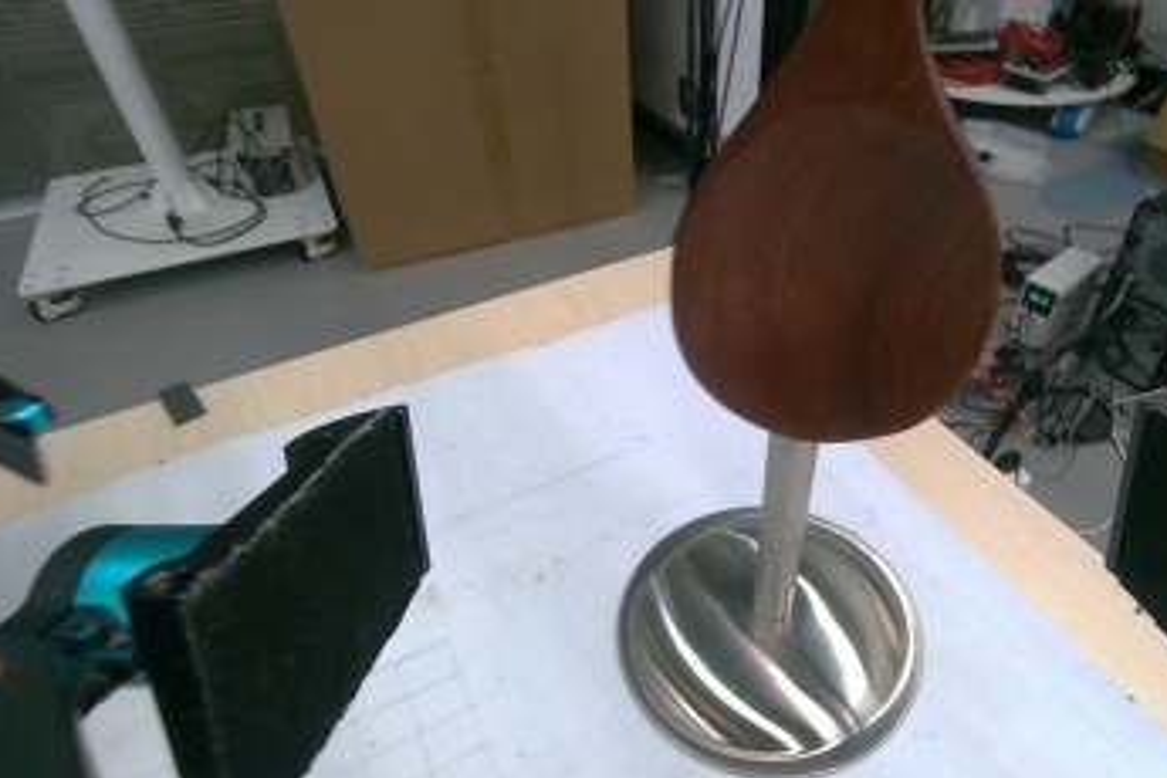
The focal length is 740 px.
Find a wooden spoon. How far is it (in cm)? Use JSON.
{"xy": [837, 245], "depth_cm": 15.8}
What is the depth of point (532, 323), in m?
0.58
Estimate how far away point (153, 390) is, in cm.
148.3
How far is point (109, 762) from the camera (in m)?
0.32
